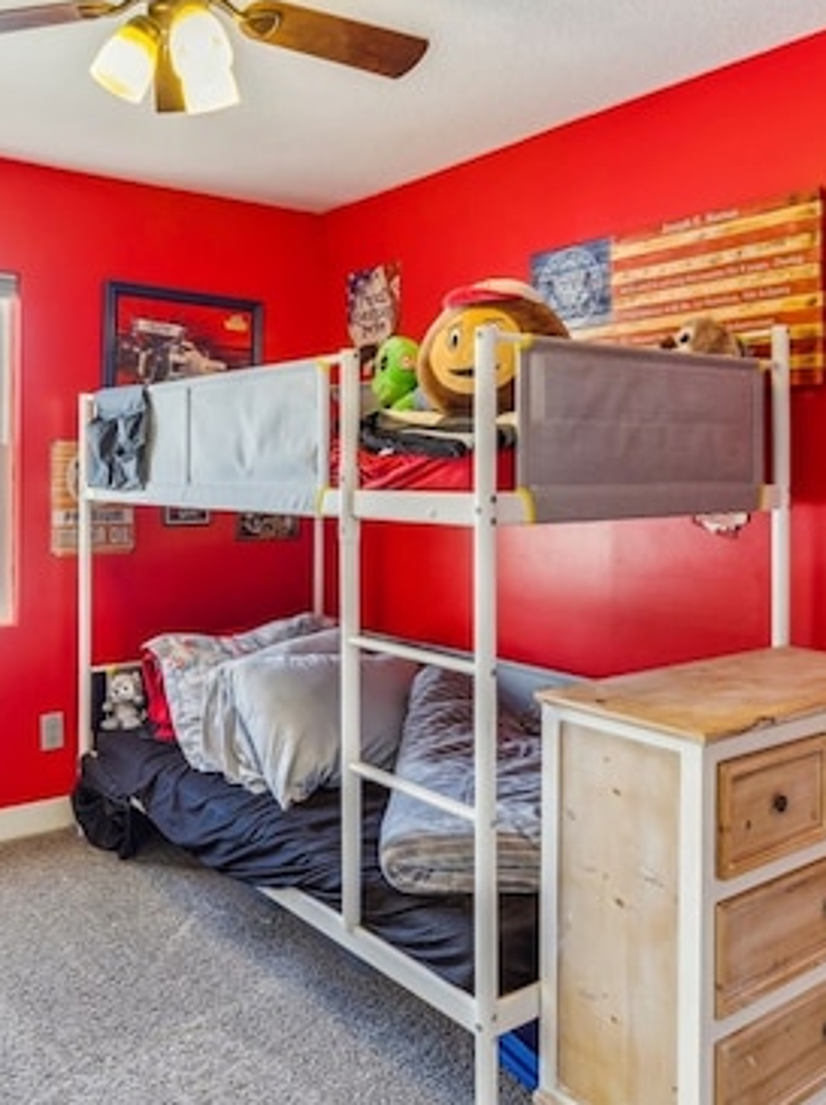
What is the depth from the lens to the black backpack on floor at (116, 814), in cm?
336.7
